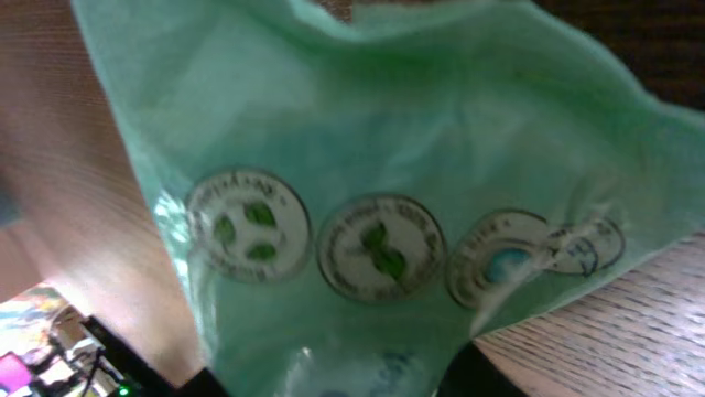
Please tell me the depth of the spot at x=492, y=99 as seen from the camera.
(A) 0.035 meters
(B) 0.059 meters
(B) 0.059 meters
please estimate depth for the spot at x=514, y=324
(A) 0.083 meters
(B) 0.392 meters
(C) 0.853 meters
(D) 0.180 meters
(A) 0.083 meters
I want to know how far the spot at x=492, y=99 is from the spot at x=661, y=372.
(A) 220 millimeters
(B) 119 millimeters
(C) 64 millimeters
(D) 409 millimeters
(C) 64 millimeters
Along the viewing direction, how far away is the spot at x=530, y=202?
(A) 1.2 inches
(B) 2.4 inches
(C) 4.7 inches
(B) 2.4 inches
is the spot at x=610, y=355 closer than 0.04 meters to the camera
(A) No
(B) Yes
(A) No
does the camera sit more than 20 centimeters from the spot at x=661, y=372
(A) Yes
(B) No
(B) No
